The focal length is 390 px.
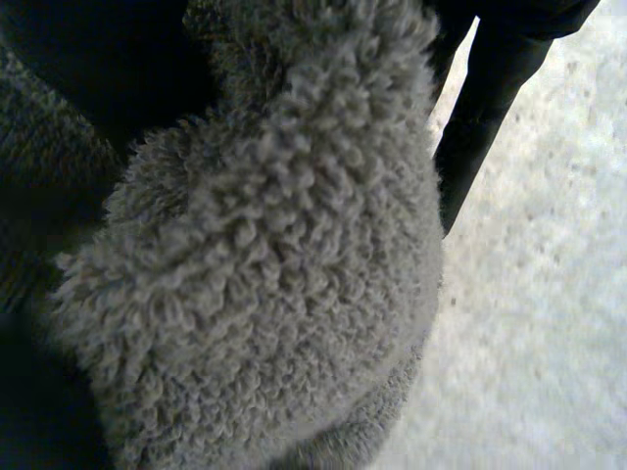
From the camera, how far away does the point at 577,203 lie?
0.55 metres

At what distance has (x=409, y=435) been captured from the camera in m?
0.48

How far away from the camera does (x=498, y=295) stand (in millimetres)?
523

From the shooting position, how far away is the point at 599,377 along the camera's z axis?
494 millimetres

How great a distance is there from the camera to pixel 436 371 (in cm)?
49.9

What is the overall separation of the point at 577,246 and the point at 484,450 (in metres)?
0.30

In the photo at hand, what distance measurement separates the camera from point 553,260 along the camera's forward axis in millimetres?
533

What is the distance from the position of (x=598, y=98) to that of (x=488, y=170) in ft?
0.73

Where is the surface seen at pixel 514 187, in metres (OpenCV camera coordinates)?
(0.299, -0.065, 0.561)

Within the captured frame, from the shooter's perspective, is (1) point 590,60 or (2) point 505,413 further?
(1) point 590,60

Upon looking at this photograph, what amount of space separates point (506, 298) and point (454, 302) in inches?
2.86

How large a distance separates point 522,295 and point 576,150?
24.2 cm

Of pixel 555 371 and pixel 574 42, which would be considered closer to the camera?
pixel 555 371

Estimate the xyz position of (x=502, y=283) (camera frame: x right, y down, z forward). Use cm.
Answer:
(26.3, 7.1, 52.6)

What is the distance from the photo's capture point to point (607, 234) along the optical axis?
0.54 metres

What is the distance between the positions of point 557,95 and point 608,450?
1.640ft

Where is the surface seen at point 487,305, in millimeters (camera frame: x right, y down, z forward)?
(240, 99, 520)

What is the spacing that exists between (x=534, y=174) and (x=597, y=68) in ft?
0.73

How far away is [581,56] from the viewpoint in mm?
614

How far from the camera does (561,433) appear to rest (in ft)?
1.57

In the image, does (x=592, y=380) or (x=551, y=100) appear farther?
(x=551, y=100)
